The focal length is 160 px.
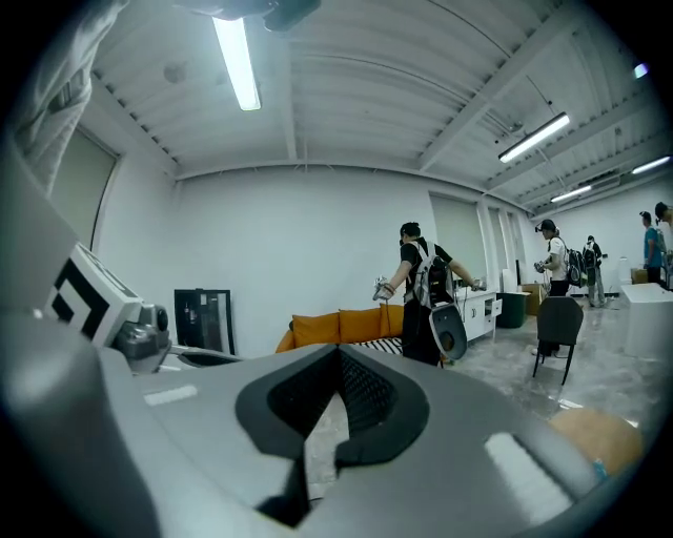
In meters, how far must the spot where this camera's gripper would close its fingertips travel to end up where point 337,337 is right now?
1.67

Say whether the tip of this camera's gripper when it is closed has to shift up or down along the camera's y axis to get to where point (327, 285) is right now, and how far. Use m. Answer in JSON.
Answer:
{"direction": "down", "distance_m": 0.167}

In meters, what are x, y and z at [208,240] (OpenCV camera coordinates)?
(-1.686, -0.349, 1.698)

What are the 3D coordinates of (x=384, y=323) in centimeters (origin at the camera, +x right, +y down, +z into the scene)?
(51.1, 63.8, 171.4)

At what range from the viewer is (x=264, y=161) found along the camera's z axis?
176.9 centimetres

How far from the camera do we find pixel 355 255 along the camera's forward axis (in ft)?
6.53

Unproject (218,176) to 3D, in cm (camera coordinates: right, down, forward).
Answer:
(-175.6, -132.3, 178.4)

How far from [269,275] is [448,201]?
10.629ft

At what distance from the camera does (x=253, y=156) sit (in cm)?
175.1

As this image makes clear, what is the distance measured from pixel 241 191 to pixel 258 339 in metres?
1.94

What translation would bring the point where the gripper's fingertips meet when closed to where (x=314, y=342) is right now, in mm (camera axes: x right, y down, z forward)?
(-245, 721, 1432)

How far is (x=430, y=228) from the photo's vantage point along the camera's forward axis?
7.286 feet

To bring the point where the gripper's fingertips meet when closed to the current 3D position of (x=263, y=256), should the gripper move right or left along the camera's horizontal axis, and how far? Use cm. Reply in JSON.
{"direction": "left", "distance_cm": 91.0}

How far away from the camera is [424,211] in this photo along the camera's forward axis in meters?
2.23

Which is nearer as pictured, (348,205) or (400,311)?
(400,311)

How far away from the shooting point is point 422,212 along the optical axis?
222.5cm

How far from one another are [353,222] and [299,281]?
40.32 inches

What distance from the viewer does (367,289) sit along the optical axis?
77.80 inches

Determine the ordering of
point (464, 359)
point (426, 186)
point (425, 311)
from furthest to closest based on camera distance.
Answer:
point (426, 186)
point (464, 359)
point (425, 311)

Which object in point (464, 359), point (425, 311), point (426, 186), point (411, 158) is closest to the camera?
point (425, 311)

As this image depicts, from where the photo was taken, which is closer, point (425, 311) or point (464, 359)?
point (425, 311)

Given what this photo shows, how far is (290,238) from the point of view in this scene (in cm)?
188.2

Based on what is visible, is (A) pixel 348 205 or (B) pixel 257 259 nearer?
(B) pixel 257 259

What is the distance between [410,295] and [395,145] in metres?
2.00

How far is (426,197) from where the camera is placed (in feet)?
7.46

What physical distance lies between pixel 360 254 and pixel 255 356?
185.6 cm

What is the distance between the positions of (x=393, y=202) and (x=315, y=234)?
123.5 cm
